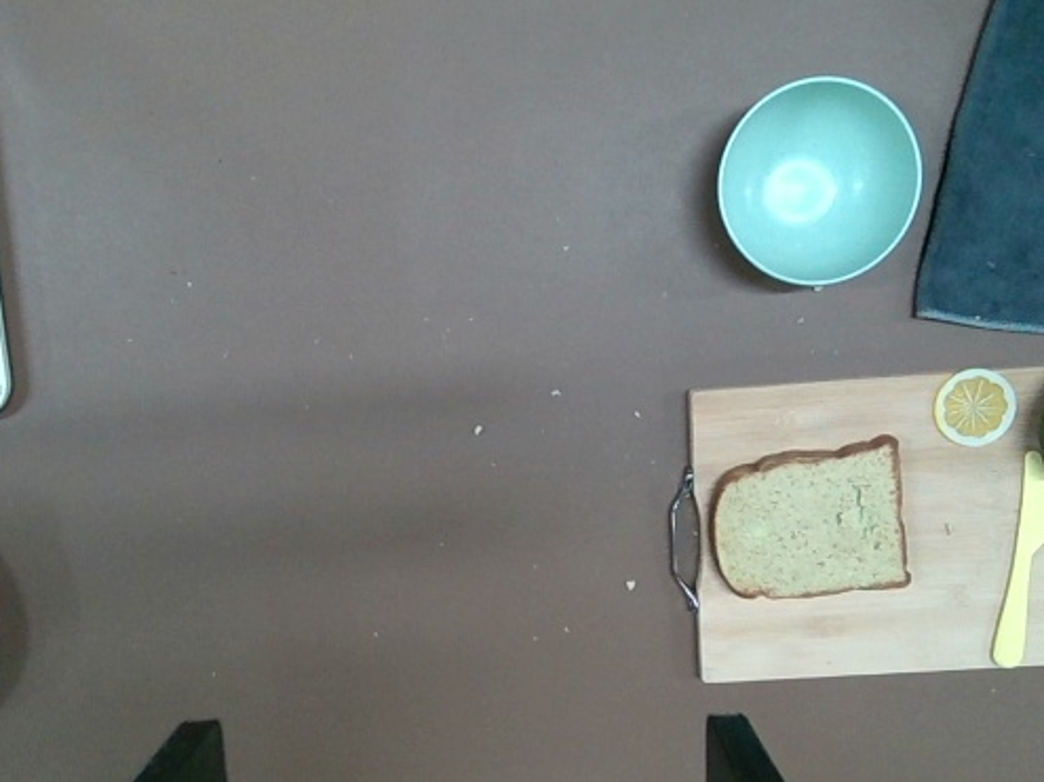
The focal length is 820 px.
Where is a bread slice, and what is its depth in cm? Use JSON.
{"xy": [810, 519], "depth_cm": 62.0}
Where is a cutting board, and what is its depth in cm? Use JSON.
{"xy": [834, 629], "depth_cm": 63.5}
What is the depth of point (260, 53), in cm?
58.7
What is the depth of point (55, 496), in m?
0.660
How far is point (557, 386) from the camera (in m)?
0.622
